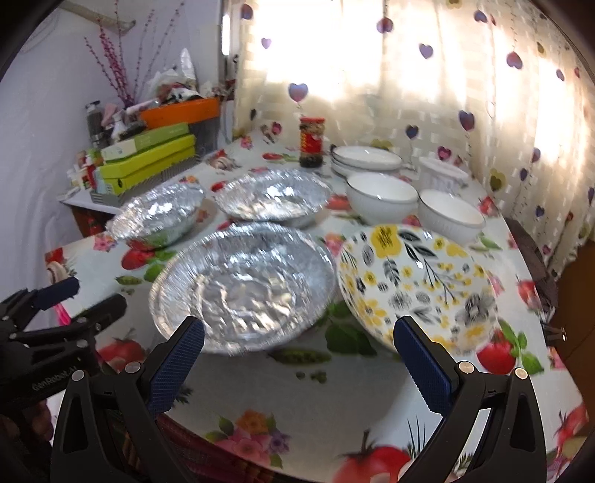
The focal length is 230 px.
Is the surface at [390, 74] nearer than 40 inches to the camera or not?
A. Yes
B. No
A. Yes
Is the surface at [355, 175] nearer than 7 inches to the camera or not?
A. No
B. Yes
A. No
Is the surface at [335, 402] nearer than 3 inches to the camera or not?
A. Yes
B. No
B. No
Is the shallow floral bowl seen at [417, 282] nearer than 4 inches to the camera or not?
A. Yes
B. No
B. No
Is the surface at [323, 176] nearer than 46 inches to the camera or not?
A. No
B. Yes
B. Yes
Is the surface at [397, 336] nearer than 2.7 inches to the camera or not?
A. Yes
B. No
B. No
